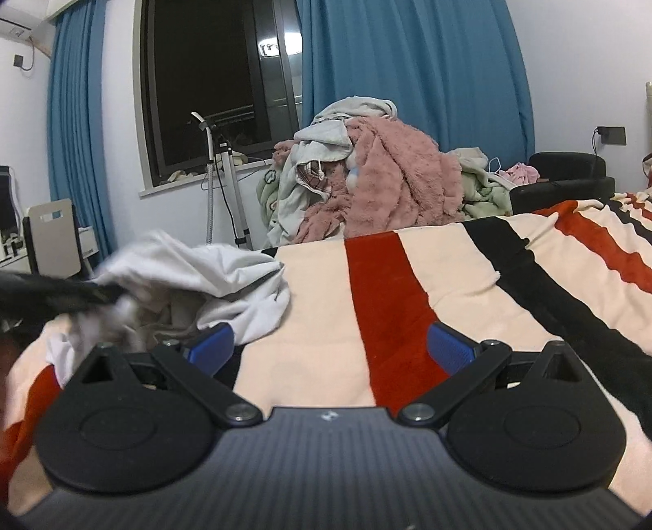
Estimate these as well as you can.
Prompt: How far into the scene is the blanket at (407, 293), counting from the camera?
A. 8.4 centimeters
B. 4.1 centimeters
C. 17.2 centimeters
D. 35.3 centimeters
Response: D

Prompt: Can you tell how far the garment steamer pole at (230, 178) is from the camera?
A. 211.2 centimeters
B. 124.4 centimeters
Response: B

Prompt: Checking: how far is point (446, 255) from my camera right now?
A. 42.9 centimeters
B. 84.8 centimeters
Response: A

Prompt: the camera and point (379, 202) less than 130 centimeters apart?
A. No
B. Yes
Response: B

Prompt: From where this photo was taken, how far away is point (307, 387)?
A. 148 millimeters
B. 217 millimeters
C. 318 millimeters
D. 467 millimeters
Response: B

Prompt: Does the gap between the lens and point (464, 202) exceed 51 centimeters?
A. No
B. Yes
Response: B

